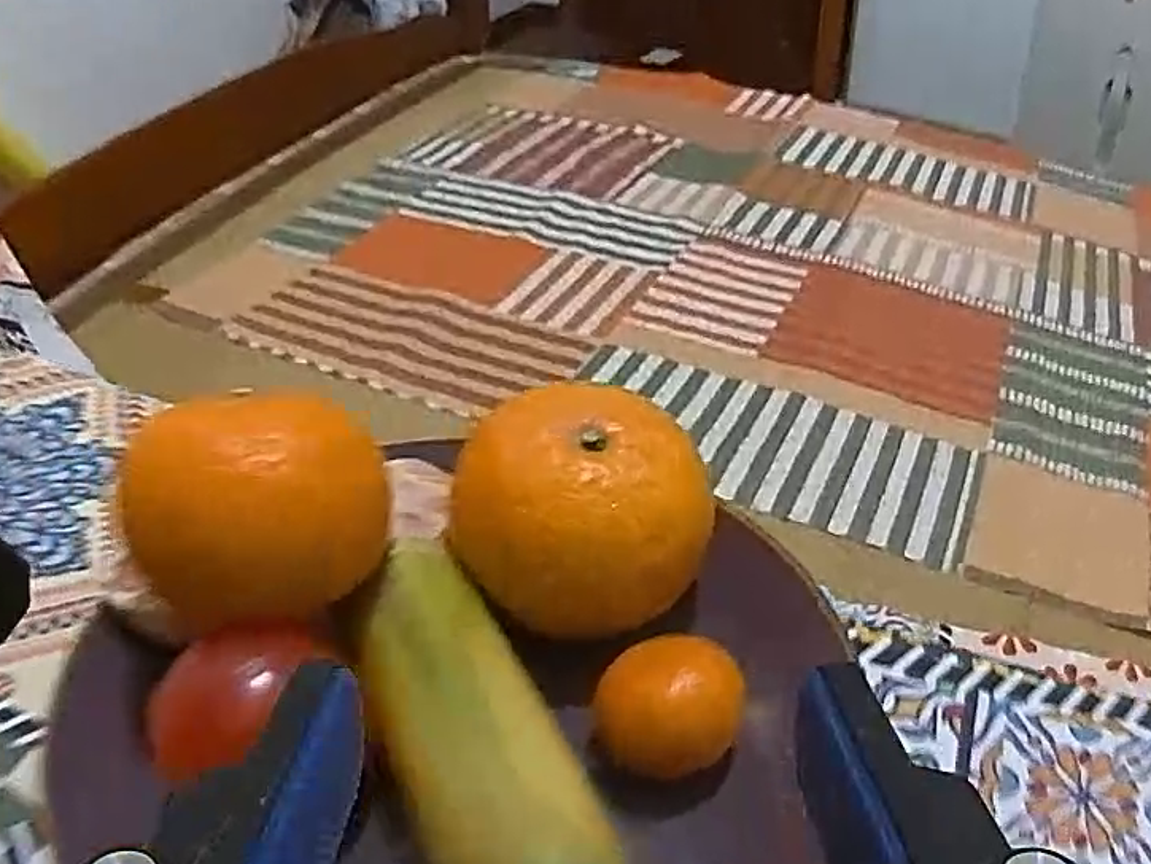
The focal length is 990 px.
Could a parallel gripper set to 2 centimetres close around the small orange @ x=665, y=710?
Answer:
No
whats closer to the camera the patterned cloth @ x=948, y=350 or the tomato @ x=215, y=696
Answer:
tomato
